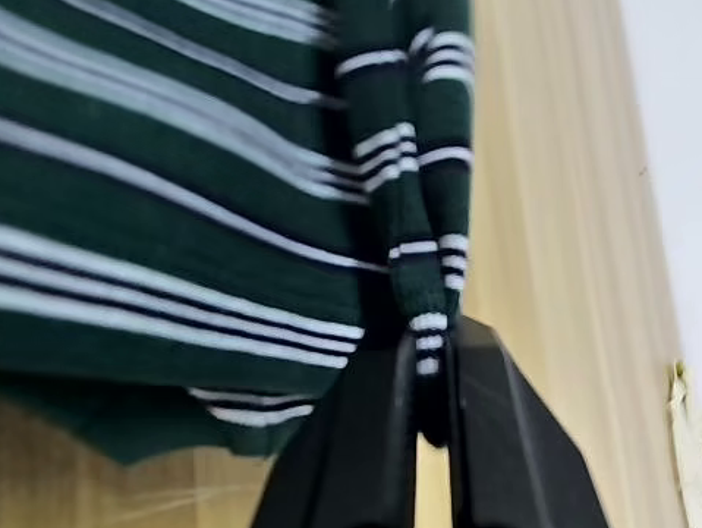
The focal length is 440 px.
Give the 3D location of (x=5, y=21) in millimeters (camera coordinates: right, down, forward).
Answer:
(-86, -61, 123)

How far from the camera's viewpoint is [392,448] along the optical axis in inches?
2.29

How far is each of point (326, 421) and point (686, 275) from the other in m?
0.694

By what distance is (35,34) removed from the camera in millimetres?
125

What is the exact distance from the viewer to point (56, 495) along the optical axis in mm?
99

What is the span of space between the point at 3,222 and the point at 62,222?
0.43 inches

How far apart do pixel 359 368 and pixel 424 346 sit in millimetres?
15

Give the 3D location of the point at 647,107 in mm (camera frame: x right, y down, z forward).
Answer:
(437, -231, 639)

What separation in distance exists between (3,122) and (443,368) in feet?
0.376

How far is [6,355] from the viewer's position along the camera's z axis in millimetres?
102

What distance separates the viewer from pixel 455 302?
0.085 meters

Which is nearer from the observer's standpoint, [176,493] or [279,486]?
[279,486]

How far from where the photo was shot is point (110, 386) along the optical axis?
4.17 inches

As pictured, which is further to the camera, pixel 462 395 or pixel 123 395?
pixel 123 395

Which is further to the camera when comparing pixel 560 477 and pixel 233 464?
pixel 233 464

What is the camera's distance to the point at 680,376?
55.1 centimetres

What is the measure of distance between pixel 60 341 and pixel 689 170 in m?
0.737

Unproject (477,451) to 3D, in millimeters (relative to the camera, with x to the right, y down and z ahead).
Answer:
(17, 25, 57)

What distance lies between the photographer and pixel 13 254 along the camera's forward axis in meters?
0.107

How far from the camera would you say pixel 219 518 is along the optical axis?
0.363 feet

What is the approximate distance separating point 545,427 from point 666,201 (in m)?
0.701
